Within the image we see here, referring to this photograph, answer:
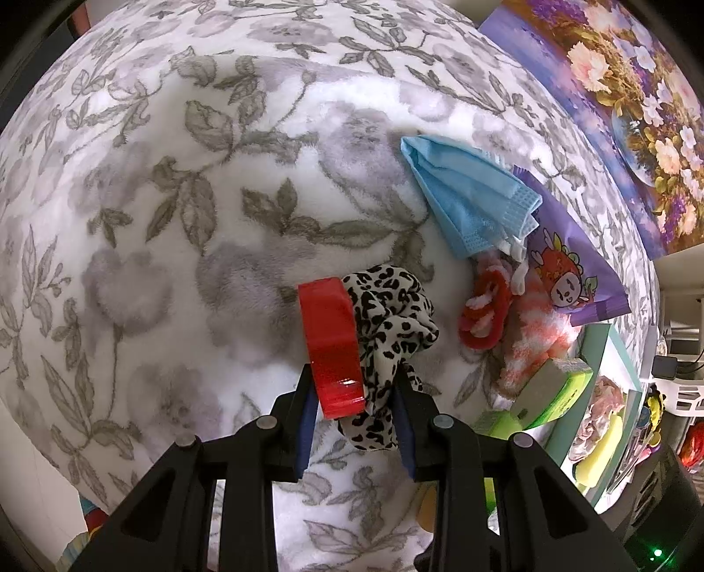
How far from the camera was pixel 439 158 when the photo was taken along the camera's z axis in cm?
13.0

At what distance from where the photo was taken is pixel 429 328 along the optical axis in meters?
0.12

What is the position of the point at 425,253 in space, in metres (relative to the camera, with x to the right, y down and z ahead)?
(0.044, -0.029, 0.153)

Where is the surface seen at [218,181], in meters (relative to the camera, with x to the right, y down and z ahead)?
(-0.072, -0.066, 0.124)

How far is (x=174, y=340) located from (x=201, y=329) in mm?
17

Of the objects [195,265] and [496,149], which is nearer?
[195,265]

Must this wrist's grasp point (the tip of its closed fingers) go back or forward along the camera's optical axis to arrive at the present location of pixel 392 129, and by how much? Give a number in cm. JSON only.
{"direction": "forward", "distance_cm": 2.1}

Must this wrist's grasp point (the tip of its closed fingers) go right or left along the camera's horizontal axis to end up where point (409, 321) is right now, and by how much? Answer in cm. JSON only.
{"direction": "right", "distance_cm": 2.6}

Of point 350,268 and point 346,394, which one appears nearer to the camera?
point 346,394

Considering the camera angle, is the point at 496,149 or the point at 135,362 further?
the point at 496,149

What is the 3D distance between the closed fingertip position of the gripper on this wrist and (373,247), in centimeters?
6.7

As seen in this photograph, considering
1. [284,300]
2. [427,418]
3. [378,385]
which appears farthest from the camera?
[284,300]

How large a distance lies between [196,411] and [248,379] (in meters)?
0.04

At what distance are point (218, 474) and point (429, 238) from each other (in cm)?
15.6

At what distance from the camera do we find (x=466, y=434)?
6.9 cm

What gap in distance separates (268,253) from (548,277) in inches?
6.29

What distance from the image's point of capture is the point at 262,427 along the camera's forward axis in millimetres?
74

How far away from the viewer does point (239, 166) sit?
126 mm

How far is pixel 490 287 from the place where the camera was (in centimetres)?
13.8

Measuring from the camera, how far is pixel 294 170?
0.13m

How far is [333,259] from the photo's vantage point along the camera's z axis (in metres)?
0.14

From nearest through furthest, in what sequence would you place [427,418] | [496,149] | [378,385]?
[427,418]
[378,385]
[496,149]

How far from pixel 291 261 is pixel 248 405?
0.08 metres

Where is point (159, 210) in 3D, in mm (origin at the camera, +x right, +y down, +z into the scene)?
(-104, -50, 114)

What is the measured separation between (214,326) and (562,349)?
226 millimetres

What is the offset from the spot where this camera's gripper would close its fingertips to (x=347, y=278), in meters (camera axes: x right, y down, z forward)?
(-0.001, -0.046, 0.000)

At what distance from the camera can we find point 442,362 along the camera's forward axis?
0.15m
